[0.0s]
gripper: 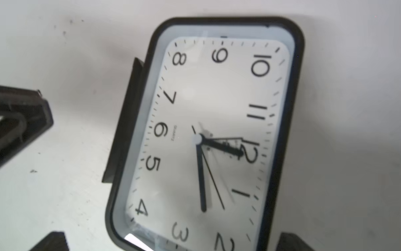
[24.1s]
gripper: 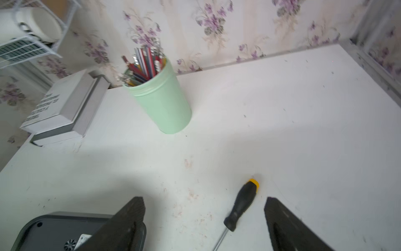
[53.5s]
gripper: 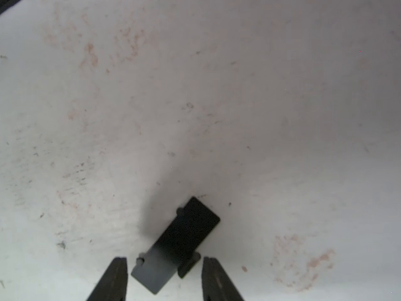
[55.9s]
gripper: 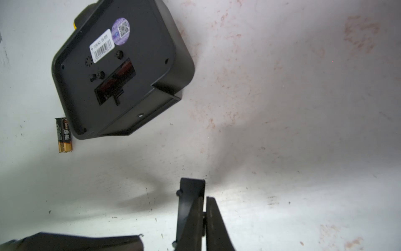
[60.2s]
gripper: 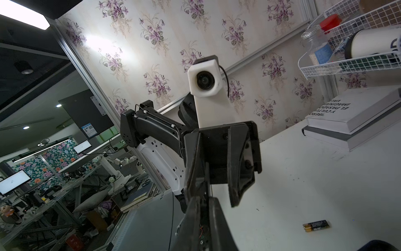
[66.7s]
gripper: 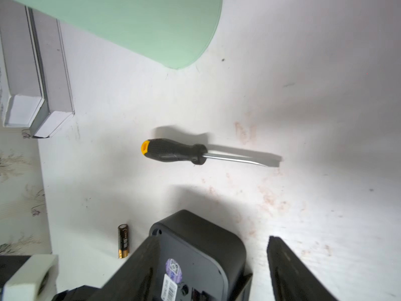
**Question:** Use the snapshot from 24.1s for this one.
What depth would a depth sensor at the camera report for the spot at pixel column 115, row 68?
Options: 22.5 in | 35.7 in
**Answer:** 22.5 in

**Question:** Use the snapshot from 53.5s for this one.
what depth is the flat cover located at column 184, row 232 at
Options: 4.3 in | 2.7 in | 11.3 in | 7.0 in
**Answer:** 4.3 in

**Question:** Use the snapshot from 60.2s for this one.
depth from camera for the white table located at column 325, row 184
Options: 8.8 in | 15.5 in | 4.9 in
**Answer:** 15.5 in

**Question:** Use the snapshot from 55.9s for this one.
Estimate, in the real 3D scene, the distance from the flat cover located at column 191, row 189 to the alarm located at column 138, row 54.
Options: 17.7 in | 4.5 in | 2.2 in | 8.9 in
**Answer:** 4.5 in

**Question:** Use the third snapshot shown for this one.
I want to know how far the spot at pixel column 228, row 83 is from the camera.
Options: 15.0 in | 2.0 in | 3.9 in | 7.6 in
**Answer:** 3.9 in

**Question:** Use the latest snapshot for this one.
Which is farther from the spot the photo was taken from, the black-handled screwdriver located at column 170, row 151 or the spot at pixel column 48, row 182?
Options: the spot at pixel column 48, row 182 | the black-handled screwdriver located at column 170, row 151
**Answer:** the spot at pixel column 48, row 182

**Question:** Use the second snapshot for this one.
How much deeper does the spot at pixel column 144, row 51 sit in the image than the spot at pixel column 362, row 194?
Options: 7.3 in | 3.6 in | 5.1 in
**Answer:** 3.6 in

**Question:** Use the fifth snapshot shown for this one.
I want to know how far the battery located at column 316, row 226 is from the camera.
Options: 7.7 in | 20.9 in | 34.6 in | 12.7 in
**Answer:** 12.7 in

